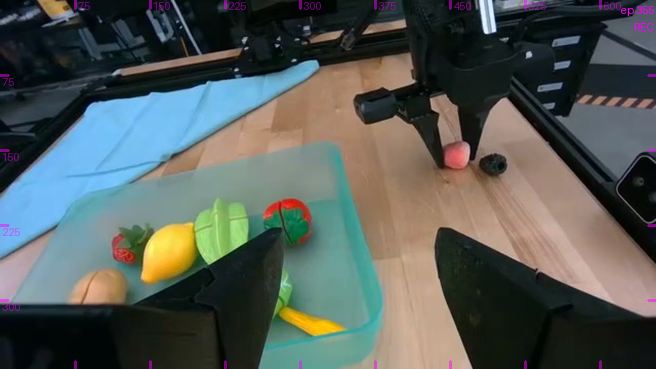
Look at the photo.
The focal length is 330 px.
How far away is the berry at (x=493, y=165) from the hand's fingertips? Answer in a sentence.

The gap is 27.2 cm.

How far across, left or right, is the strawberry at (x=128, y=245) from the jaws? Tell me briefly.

For the strawberry at (x=128, y=245): 20.0 cm to the left.

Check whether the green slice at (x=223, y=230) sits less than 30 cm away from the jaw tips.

Yes.

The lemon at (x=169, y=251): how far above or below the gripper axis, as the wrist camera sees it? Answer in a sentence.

It's 9.4 cm down.

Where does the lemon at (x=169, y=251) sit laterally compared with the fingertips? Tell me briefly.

Roughly 15.1 cm to the left for the lemon at (x=169, y=251).

